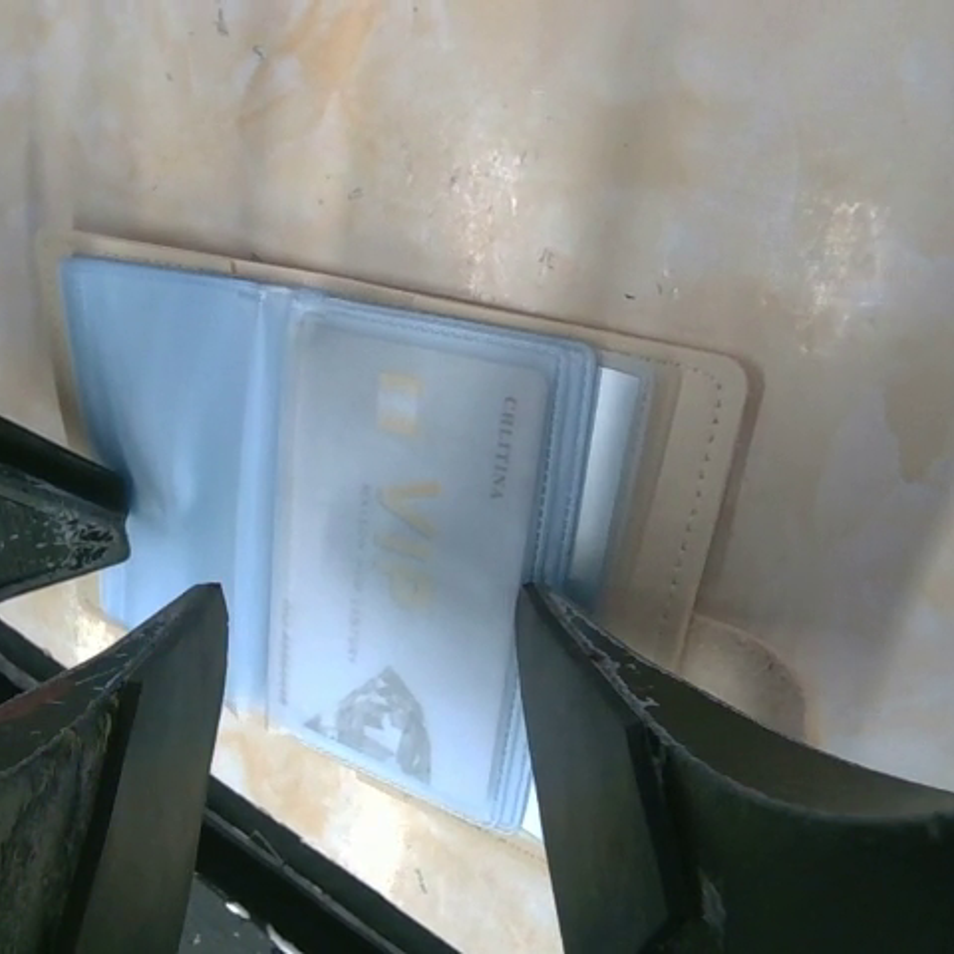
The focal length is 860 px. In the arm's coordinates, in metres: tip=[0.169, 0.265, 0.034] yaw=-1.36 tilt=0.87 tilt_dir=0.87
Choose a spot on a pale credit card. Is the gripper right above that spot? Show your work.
Pale credit card: pixel (414, 426)
Where the gripper would land: (425, 576)
Offset right in the image ≈ -0.003 m
Offset up in the image ≈ 0.028 m
Image right, in the arm's axes = (cos(yaw), sin(yaw)) = (cos(-1.36), sin(-1.36)) = (0.209, -0.978)
Image up, in the arm's axes = (-sin(yaw), cos(yaw)) = (0.978, 0.209)
Move = offset right × image right + offset up × image up = -0.003 × (0.209, -0.978) + 0.028 × (0.978, 0.209) = (0.027, 0.009) m
Target = tip + move = (0.169, 0.265) + (0.027, 0.009) = (0.196, 0.274) m
Distance to move = √(0.027² + 0.009²) = 0.028 m
Lined up (within 0.02 m)? 0.028 ≥ 0.02, so no
